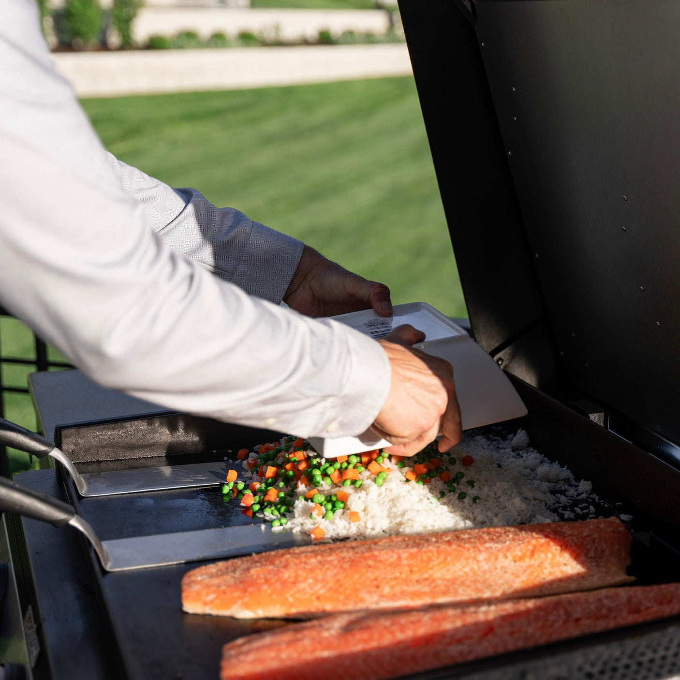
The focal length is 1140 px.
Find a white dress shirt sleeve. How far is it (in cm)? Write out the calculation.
Location: (215, 235)
Edge pixels: (108, 157), (290, 279)
Size in pixels = sqrt((290 - 108)^2 + (279 - 157)^2) = 219 px
Actual size ≈ 26.5 cm
Distance from the camera = focal length * actual size / size in pixels = 1140 * 26.5 / 219 = 137.9 cm
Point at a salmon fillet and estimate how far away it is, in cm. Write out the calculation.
Location: (413, 570)
Edge pixels: (182, 594), (627, 550)
Size in pixels = sqrt((627 - 182)^2 + (594 - 550)^2) = 447 px
Actual size ≈ 41.2 cm
Distance from the camera = focal length * actual size / size in pixels = 1140 * 41.2 / 447 = 105.1 cm
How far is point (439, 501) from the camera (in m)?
1.194
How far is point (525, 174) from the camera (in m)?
1.333
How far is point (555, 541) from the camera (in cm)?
108.6
